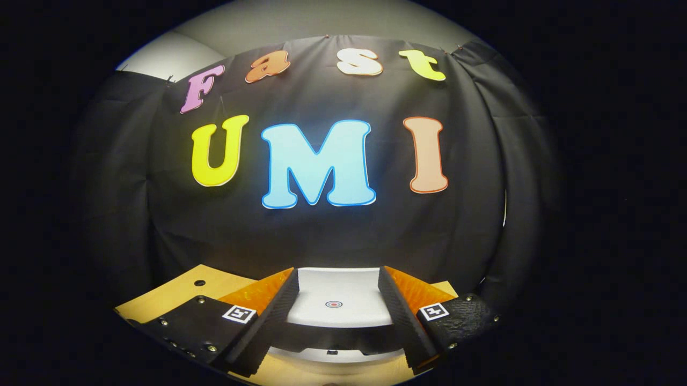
(1) From the camera, how far is the point at column 328, row 257?
Solution: 0.550 m
(2) What's the camera depth reading for the point at column 239, row 270?
Solution: 0.559 m
(3) need distance the point at column 347, row 224 to the point at column 239, row 270
Solution: 0.501 m
(4) Find the depth of the point at column 404, row 243.
Solution: 0.555 m
